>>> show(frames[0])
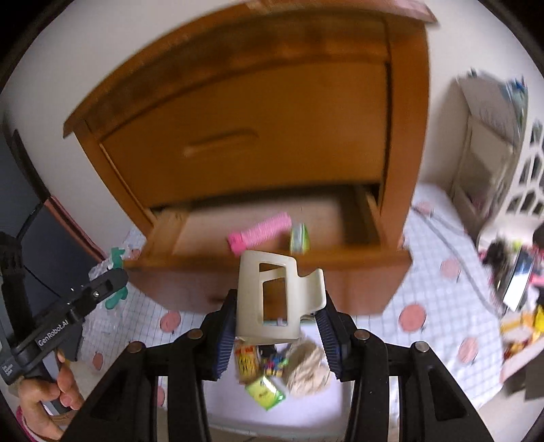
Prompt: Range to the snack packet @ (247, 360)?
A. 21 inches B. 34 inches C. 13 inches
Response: C.

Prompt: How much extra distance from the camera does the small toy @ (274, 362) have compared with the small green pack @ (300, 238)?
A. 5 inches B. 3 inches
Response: B.

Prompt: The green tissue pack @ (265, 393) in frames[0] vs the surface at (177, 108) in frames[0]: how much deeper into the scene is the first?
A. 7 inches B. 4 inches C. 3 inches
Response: B.

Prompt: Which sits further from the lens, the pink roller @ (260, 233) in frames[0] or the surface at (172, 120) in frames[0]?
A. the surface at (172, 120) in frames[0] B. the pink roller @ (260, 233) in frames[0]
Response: B.

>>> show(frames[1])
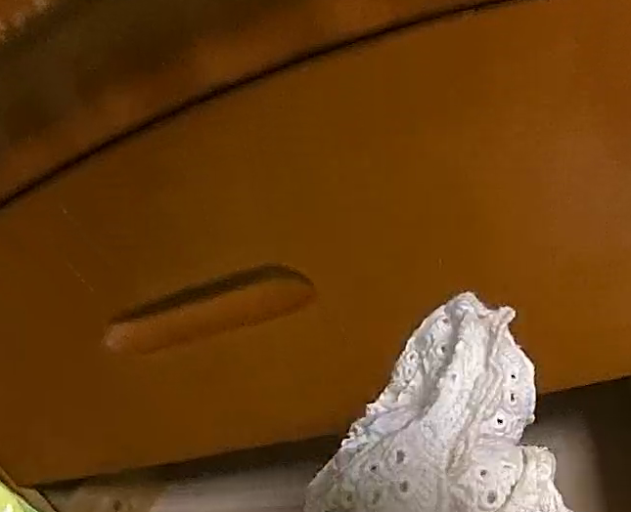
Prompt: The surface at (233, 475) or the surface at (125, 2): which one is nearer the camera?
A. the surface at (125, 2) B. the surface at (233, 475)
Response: A.

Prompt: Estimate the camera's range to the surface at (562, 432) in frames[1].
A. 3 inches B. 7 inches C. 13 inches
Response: C.

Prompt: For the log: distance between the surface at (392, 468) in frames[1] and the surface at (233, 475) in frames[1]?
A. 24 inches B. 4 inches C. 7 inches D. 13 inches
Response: D.

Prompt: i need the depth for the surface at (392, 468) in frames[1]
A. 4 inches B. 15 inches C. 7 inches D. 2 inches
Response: A.

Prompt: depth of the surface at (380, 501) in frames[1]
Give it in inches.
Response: 4 inches

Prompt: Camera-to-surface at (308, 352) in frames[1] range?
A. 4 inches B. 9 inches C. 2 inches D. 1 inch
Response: B.

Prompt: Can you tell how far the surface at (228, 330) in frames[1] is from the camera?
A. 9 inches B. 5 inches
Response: A.

